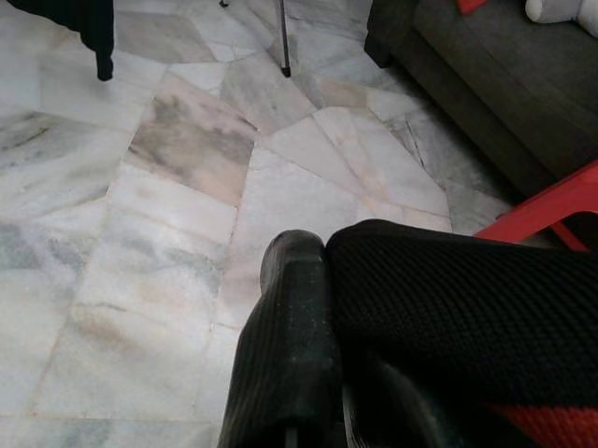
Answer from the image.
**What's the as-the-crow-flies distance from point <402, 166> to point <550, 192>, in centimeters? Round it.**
43

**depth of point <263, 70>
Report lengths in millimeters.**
1224

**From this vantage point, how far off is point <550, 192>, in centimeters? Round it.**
86

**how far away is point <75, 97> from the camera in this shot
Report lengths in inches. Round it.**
38

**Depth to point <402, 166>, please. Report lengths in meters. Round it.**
1.19

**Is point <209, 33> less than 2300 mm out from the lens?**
Yes.

